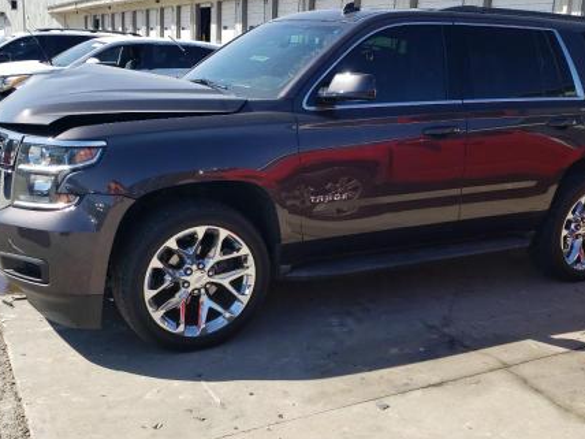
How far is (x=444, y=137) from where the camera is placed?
433cm

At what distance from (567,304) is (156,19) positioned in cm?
3740

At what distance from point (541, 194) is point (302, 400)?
255cm

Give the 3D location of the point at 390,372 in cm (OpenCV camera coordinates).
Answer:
(54, 84, 371)

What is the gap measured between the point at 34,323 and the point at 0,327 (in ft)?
0.63

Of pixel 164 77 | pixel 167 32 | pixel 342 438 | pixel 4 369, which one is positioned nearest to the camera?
pixel 342 438

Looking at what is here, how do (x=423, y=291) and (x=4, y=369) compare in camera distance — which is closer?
(x=4, y=369)

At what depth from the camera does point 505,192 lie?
4711mm

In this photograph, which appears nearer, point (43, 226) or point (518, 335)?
point (43, 226)

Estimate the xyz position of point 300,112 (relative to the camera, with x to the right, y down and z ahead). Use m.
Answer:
(0.05, -0.62, 3.91)

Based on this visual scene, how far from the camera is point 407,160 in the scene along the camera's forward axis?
4.23 meters

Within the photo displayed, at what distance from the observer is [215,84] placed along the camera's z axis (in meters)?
4.46

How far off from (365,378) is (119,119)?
1.90 m

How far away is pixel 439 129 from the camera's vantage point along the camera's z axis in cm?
431

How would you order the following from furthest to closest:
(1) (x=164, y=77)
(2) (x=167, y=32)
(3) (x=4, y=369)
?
(2) (x=167, y=32)
(1) (x=164, y=77)
(3) (x=4, y=369)

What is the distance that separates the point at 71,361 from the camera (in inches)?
149

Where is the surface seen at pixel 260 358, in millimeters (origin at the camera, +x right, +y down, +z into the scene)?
(-178, 782, 3834)

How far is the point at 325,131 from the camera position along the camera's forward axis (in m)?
3.95

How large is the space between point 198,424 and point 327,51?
2248mm

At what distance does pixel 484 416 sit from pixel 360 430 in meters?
0.64

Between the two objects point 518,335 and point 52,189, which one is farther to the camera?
point 518,335

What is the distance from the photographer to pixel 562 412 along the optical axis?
3.35 m

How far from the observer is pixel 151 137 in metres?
3.56
